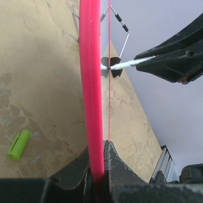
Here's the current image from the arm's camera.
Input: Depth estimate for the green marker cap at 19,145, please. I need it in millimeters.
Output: 230 mm
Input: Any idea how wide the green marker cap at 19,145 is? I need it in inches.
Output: 0.6 in
